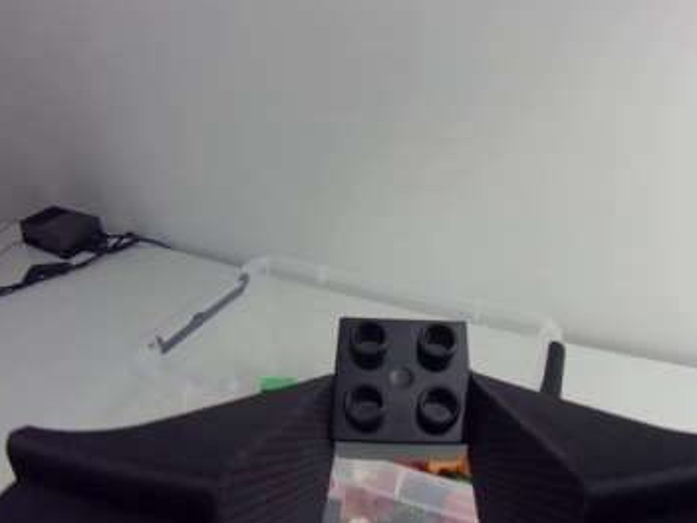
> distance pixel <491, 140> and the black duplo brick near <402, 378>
Somewhere around 0.492m.
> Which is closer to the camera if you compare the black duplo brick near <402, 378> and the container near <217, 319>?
The black duplo brick, I think.
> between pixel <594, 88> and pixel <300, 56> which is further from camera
Looks like pixel <300, 56>.
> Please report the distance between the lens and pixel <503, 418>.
I'd say 0.069m.
